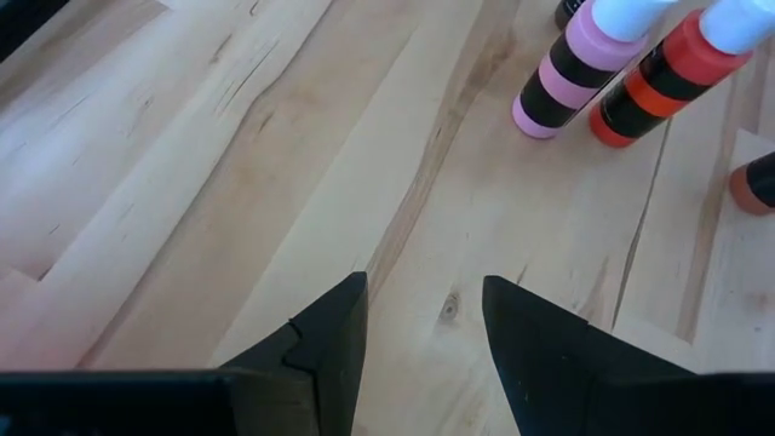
What movement along the gripper's own three axes takes its tips to the red bottle located at (665, 82)? Give it in inches. No need to be exact. 5 inches to the right, then 2 inches up, then 4 inches forward
Find the depth of the pink bottle located at (581, 63). Give it in inches. No need to be exact. 7 inches
Looking at the image, is the pink bottle located at (581, 63) situated on the gripper's left or right? Right
